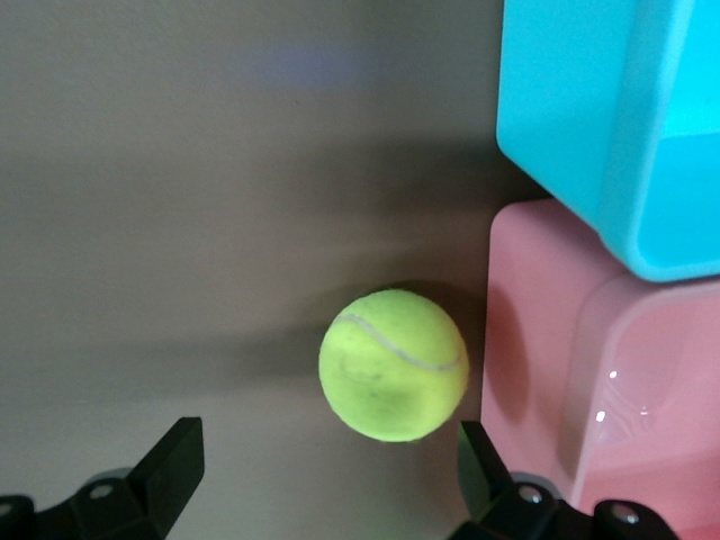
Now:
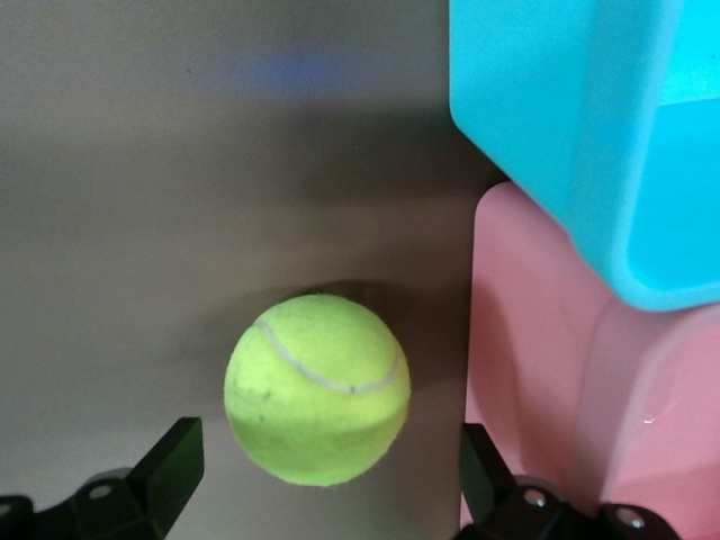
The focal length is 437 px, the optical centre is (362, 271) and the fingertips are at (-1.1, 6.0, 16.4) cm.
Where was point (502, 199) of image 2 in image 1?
[515, 214]
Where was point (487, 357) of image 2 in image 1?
[501, 354]
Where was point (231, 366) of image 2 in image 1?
[331, 353]
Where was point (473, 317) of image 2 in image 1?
[488, 319]
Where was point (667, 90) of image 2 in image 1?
[672, 126]
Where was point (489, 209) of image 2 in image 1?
[504, 223]
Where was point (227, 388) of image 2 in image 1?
[332, 372]
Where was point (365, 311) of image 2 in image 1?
[435, 305]
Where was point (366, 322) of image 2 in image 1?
[439, 314]
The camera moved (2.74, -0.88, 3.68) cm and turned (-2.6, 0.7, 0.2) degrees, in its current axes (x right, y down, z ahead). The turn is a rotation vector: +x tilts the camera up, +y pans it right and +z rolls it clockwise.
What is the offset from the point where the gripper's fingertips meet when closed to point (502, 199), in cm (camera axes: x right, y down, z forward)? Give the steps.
Same point in image 1: (515, 214)
Lens distortion: small
With the camera's turn undone = (515, 214) rotated by (2.6, -0.7, -0.2) degrees = (510, 193)
Disparity in x = 510 - 502 = 8 px, too small to triangulate
Depth ≈ 14.9 cm
Right of the camera = (x - centre x) · depth / focal length = (502 - 362) · 14.9 / 437 = 4.8 cm
Down from the camera = (y - centre y) · depth / focal length = (199 - 271) · 14.9 / 437 = -2.5 cm
From the fingertips = (right, down, depth) - fingertips = (4.8, -2.5, 14.9) - (-1.1, 6.0, 16.4) = (5.9, -8.5, -1.5) cm
Is that point where the fingertips would close? no
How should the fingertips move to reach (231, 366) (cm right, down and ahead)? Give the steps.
Same point in image 1: (331, 353)
Lens distortion: small
With the camera's turn undone = (331, 353) rotated by (2.6, -0.7, -0.2) degrees = (326, 333)
Disparity in x = 326 - 231 = 95 px
Pixels from centre = 326 - 362 = -36 px
Depth = (focal length · move right - pixels from centre · move ahead) / disparity = (437 · 2.74 - (-36) · 3.68) / 95 = (1197.38 - (-132.48)) / 95 = 1329.86 / 95 = 14.0 cm
Right of the camera = (x - centre x) · depth / focal length = (231 - 362) · 14.0 / 437 = -4.2 cm
Down from the camera = (y - centre y) · depth / focal length = (366 - 271) · 14.0 / 437 = 3.0 cm
From the fingertips = (right, down, depth) - fingertips = (-4.2, 3.0, 14.0) - (-1.1, 6.0, 16.4) = (-3.1, -3.0, -2.4) cm
Is that point where the fingertips would close? no
